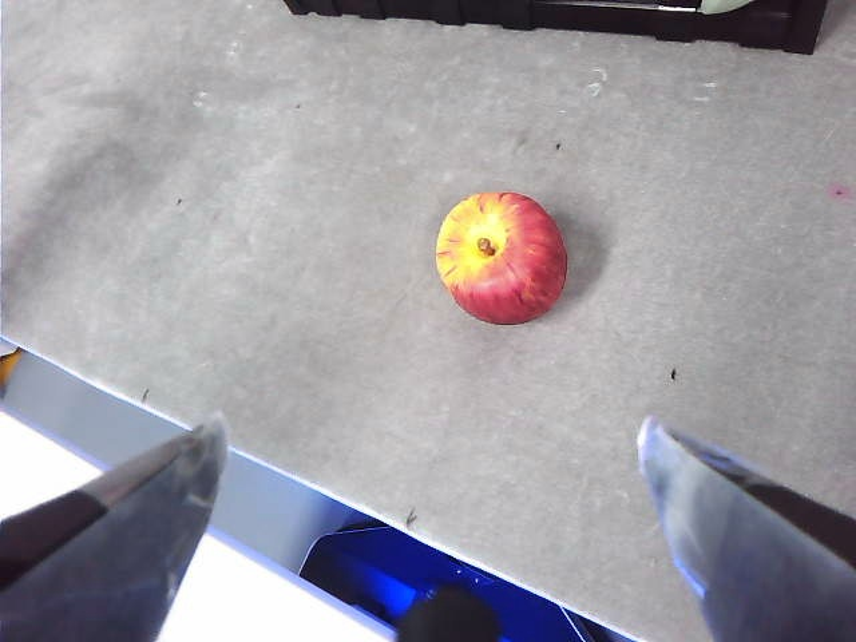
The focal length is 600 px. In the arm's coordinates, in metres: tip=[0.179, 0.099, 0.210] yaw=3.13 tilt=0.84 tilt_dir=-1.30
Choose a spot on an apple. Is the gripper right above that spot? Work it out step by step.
Apple: pixel (500, 258)
Where the gripper would land: (550, 530)
Offset right in the picture ≈ -0.008 m
Offset up in the picture ≈ 0.125 m
Picture right, in the arm's axes = (cos(yaw), sin(yaw)) = (cos(3.13), sin(3.13)) = (-1.000, 0.012)
Picture up, in the arm's axes = (-sin(yaw), cos(yaw)) = (-0.012, -1.000)
Move = offset right × picture right + offset up × picture up = -0.008 × (-1.000, 0.012) + 0.125 × (-0.012, -1.000) = (0.007, -0.125) m
Target = tip + move = (0.179, 0.099) + (0.007, -0.125) = (0.186, -0.026) m
Length of the move = √(0.007² + (-0.125)²) = 0.125 m
Lined up (within 0.02 m)? 0.125 ≥ 0.02, so no
